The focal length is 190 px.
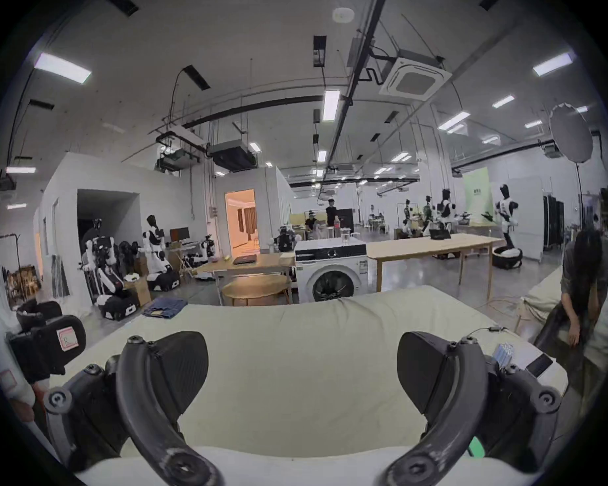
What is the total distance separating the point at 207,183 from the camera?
5698 millimetres

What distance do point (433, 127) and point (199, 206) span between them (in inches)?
341.05

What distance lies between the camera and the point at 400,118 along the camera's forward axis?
235.17 inches

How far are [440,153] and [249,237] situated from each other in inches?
302.33

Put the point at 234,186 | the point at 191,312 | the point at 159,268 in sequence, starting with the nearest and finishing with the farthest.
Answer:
1. the point at 191,312
2. the point at 159,268
3. the point at 234,186

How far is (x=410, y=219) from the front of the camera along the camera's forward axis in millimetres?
5796

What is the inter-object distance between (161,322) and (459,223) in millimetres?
5057

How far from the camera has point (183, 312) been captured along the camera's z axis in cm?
98.8

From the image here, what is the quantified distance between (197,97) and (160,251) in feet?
13.690

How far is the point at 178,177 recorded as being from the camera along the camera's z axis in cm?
508.7

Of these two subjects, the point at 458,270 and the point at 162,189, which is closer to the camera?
the point at 458,270

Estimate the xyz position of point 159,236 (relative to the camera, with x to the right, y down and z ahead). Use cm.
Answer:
(-292.9, -14.5, 306.1)

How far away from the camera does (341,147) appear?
27.409 feet

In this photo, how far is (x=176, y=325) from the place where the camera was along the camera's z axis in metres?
0.824

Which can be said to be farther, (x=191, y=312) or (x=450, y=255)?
(x=450, y=255)

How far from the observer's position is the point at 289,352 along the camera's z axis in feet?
2.119

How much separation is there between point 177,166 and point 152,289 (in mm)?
4100

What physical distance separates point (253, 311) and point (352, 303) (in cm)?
58.0

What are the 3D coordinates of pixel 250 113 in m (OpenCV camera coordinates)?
(-1.895, -4.636, 5.505)

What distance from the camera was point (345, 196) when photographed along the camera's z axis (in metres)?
8.279

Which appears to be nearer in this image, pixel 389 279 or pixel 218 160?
pixel 389 279

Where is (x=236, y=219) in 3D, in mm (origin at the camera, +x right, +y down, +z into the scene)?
(-2517, -866, 6627)

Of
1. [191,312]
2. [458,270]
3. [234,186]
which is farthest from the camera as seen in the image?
[234,186]
